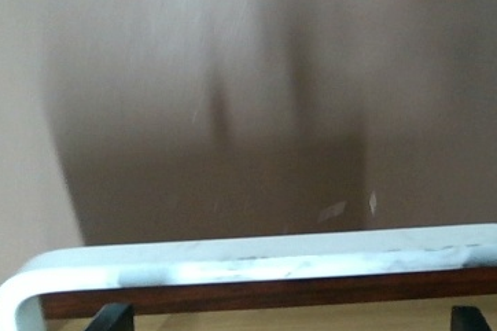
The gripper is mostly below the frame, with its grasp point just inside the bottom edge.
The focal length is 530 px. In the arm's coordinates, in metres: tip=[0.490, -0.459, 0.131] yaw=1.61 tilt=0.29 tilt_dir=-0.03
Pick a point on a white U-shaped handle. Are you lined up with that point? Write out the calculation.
White U-shaped handle: at (280, 263)
Going straight down, the gripper lands at: (292, 319)
Offset right in the picture: about -0.001 m
Offset up in the picture: about 0.030 m
Picture right, in the arm's axes = (cos(yaw), sin(yaw)) = (cos(1.61), sin(1.61)) = (-0.039, 0.999)
Picture up, in the arm's axes = (-sin(yaw), cos(yaw)) = (-0.999, -0.039)
Move = offset right * picture right + offset up * picture up = -0.001 * (-0.039, 0.999) + 0.030 * (-0.999, -0.039) = (-0.030, -0.002) m
Goal = tip + move = (0.490, -0.459) + (-0.030, -0.002) = (0.460, -0.461) m
Length of the move = sqrt((-0.030)^2 + (-0.002)^2) = 0.030 m
Lined up (within 0.02 m)? 0.030 >= 0.02, so no
